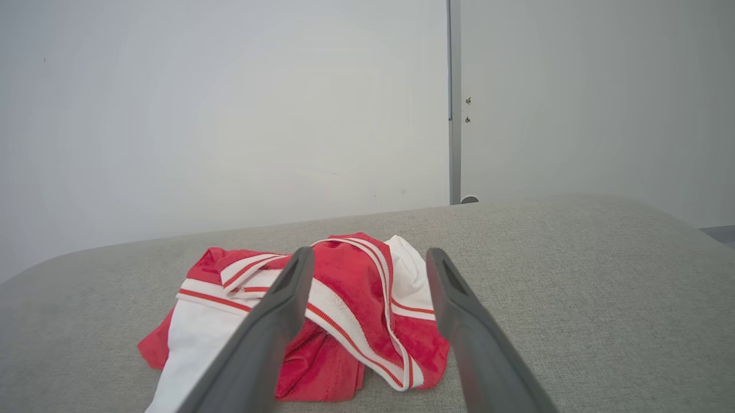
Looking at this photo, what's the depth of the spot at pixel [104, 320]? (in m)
0.300 m
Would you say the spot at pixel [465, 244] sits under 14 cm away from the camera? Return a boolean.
False
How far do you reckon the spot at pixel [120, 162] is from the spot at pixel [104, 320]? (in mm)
464 mm
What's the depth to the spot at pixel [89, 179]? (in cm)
63.2 cm
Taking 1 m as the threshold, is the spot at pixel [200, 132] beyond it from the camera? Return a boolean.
False
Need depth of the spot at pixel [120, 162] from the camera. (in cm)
61.4 cm
